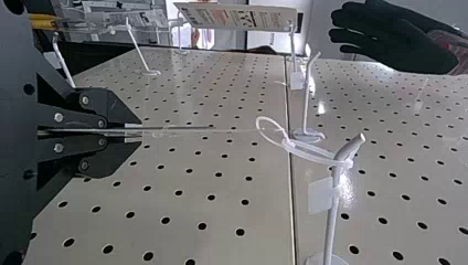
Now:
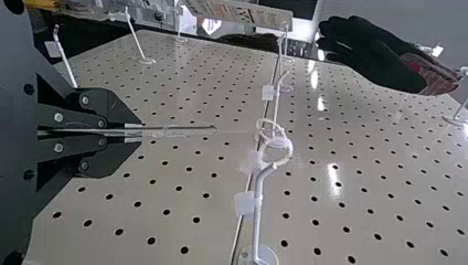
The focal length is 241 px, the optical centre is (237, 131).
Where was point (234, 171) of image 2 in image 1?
[270, 172]
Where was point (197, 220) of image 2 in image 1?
[241, 231]
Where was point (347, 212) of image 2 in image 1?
[414, 206]
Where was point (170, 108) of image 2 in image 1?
[184, 114]
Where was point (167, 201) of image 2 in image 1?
[200, 213]
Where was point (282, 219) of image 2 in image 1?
[341, 220]
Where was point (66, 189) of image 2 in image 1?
[78, 211]
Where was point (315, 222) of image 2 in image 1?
[382, 220]
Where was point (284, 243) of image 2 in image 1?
[354, 249]
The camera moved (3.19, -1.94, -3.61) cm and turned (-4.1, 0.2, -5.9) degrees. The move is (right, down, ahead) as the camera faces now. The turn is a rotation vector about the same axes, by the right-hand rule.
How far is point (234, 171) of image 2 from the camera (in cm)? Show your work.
In image 1: (270, 172)
Lens distortion: small
Without the rotation = (270, 172) rotated by (4.1, -0.2, 5.9) degrees = (265, 158)
Disparity in x = 265 - 234 = 31 px
Pixels from centre = 265 - 237 = 28 px
Depth = (focal length * move right - pixels from centre * move ahead) / disparity = (241 * 3.19 - 28 * (-3.61)) / 31 = (768.79 - (-101.08)) / 31 = 869.87 / 31 = 28.1 cm
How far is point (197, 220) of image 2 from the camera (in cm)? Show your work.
In image 1: (241, 231)
Lens distortion: small
Without the rotation = (241, 231) rotated by (4.1, -0.2, 5.9) degrees = (231, 211)
Disparity in x = 231 - 197 = 34 px
Pixels from centre = 231 - 237 = -6 px
Depth = (focal length * move right - pixels from centre * move ahead) / disparity = (241 * 3.19 - (-6) * (-3.61)) / 34 = (768.79 - 21.66) / 34 = 747.13 / 34 = 22.0 cm
